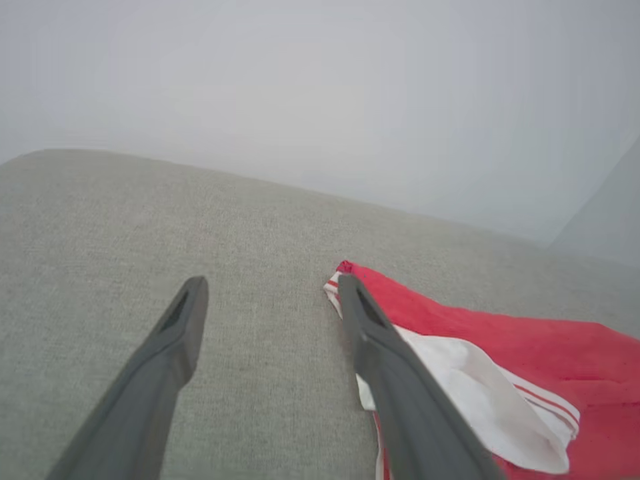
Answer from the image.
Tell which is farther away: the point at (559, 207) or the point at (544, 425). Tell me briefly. The point at (559, 207) is deeper.
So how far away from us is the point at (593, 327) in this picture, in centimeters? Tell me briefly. That's 31.5 centimeters.
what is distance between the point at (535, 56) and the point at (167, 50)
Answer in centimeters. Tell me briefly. Close to 61.0 centimeters.
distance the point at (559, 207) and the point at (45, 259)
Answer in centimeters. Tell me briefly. Close to 91.3 centimeters.
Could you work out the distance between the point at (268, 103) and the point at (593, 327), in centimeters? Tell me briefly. Roughly 51.5 centimeters.
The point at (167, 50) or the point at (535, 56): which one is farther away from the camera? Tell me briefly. That would be the point at (535, 56).
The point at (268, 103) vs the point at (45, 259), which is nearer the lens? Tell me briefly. The point at (45, 259) is closer to the camera.
